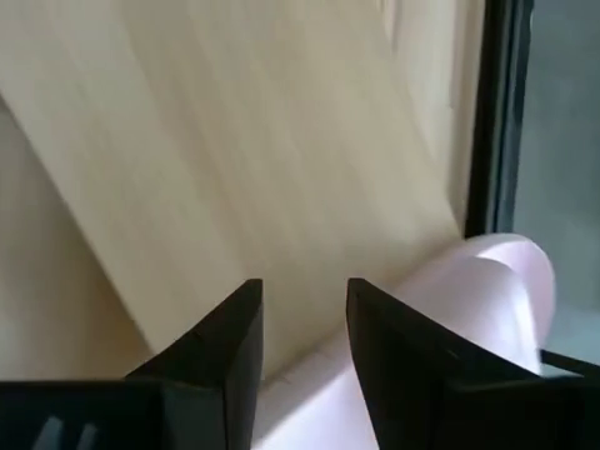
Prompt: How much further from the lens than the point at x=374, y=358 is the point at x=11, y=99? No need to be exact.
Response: The point at x=11, y=99 is farther by 6 cm.

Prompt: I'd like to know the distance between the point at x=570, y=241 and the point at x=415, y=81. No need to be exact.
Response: Somewhere around 209 cm.

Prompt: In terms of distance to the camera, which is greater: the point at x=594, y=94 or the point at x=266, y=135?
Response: I think the point at x=594, y=94.

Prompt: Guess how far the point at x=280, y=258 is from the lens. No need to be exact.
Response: 20 cm, roughly.

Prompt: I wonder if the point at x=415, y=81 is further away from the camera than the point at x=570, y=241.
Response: no

